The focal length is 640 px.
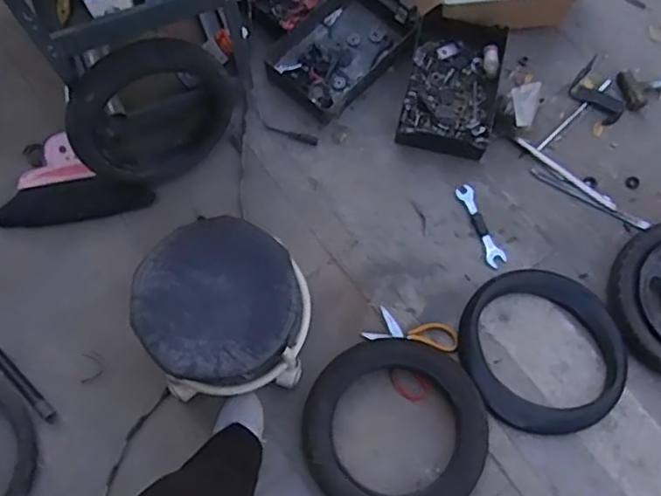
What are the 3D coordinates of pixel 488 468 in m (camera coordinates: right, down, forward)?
(0.324, 0.454, 1.315)

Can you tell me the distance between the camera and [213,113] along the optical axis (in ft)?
4.640

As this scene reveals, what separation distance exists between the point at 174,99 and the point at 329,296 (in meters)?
0.564

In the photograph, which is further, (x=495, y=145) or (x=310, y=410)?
(x=495, y=145)

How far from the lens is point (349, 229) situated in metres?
1.456

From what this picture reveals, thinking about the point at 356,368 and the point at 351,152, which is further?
the point at 351,152

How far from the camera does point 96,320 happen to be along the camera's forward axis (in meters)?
1.393

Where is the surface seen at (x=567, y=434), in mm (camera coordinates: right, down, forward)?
(490, 387, 1325)

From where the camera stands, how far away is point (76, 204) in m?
1.439

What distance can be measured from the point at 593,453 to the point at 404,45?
1041mm

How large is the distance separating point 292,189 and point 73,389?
0.645 meters

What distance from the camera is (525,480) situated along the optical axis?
4.316 ft

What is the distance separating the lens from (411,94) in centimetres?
156.7

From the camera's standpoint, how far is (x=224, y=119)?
142.0 cm

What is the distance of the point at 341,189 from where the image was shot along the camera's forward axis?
1.488 meters

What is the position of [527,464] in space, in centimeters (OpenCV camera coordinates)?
(40.7, 44.7, 132.1)

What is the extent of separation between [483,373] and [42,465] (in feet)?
3.063

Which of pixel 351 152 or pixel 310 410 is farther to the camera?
pixel 351 152

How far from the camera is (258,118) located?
5.133 ft

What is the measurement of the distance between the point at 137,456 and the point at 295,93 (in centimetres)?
90.2

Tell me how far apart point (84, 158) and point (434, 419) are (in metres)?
0.912
